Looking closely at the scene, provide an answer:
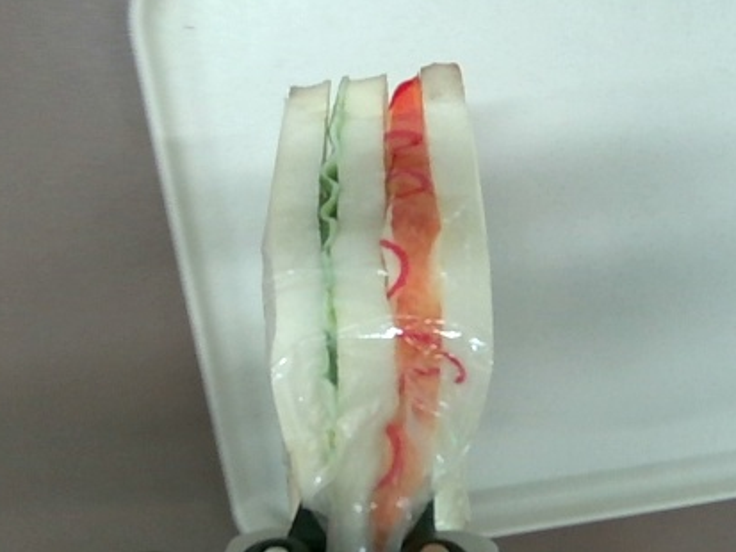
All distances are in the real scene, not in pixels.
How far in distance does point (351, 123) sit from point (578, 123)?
0.452 ft

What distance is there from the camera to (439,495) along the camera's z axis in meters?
0.135

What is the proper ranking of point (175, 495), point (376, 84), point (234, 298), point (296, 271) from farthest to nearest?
point (175, 495) → point (234, 298) → point (376, 84) → point (296, 271)

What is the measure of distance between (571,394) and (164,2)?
0.232m

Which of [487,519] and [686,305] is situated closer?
[686,305]

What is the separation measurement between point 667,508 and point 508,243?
0.534 ft

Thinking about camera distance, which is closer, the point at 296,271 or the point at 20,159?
the point at 296,271

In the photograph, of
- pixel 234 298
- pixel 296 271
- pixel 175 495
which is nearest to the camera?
pixel 296 271

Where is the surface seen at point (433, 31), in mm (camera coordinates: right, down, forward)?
(26, -94, 264)

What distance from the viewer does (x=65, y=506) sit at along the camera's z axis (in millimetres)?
318

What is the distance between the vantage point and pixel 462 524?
0.141 meters

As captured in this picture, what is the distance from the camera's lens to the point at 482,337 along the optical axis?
0.138 metres

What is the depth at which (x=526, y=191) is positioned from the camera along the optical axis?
282mm

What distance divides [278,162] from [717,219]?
0.211 m

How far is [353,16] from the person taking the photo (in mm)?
261

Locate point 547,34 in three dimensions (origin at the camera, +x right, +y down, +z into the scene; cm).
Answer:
(7.1, -9.5, 26.6)

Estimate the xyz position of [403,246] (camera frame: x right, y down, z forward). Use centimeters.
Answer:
(0.8, -0.6, 14.8)

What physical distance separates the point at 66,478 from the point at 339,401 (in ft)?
0.741

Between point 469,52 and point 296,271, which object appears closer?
point 296,271

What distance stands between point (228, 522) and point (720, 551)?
0.247m

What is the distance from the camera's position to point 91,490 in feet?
1.037

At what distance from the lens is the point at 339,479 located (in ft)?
0.439

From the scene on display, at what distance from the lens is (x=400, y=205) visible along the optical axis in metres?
0.155
